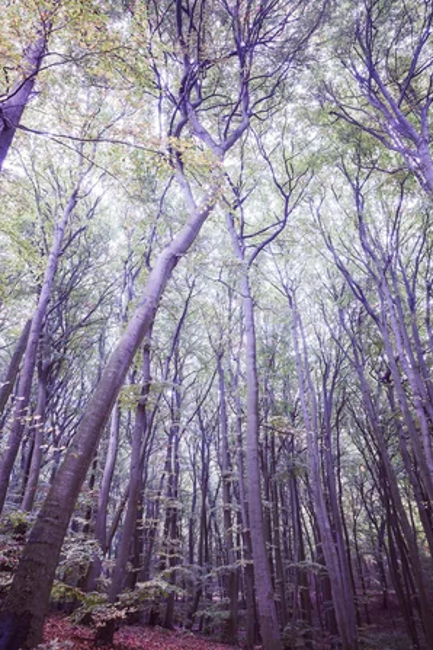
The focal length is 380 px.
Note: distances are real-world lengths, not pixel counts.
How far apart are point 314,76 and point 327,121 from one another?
129 cm

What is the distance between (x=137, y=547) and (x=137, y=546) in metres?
0.06

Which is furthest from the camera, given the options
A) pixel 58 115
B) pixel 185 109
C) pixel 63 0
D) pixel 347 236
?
pixel 347 236

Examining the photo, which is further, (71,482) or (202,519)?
(202,519)

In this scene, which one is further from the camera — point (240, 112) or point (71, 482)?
point (240, 112)

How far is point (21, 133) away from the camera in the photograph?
8.27 m

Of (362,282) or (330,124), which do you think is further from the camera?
(362,282)

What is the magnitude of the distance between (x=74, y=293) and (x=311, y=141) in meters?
10.2

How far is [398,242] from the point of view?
11943 millimetres

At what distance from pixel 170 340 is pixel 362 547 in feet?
78.8

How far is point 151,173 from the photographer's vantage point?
12.5 m

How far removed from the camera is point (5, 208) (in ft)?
32.9

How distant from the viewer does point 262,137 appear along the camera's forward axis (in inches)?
465

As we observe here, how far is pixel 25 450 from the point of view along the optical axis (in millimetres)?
21274

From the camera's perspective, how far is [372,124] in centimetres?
1035

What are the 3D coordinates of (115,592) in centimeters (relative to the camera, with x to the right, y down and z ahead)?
(-203, 542, 839)

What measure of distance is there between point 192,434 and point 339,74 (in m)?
22.0

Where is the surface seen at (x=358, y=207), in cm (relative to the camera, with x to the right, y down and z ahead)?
(457, -381, 1165)

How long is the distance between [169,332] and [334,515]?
1051cm

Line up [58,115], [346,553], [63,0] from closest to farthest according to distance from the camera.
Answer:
[63,0] → [58,115] → [346,553]

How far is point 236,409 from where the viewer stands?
17.1 m

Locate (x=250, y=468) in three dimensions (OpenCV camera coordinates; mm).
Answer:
(779, 3120, 8580)

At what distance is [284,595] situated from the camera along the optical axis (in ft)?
48.4
